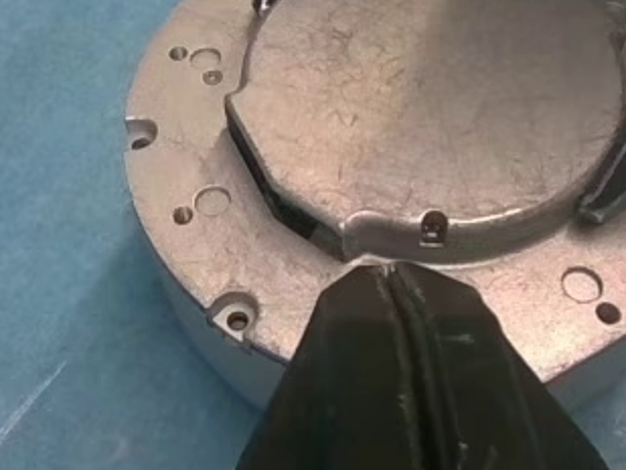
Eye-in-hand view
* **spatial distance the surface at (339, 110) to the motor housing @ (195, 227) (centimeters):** 2.5
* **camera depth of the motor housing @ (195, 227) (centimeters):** 10.9
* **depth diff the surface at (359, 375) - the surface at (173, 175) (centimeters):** -4.4
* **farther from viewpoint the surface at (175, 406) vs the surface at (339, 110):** surface at (175, 406)
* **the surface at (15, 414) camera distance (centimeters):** 13.2
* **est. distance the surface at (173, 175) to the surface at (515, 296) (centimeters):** 5.0
